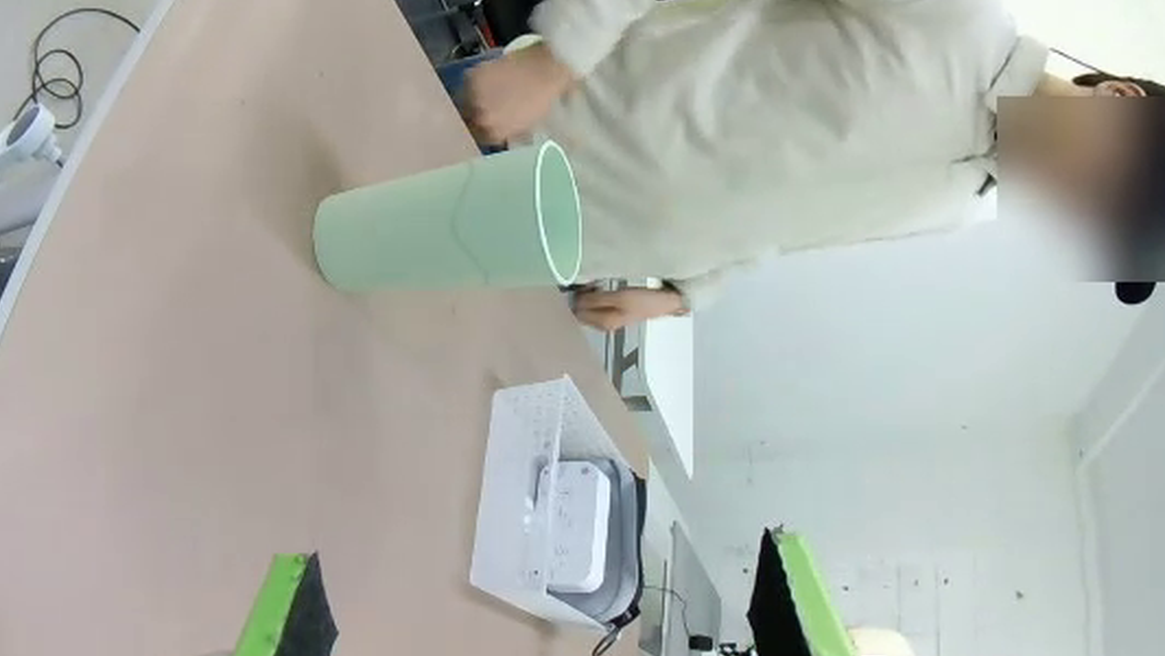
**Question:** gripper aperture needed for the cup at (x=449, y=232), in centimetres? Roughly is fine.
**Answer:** 7 cm

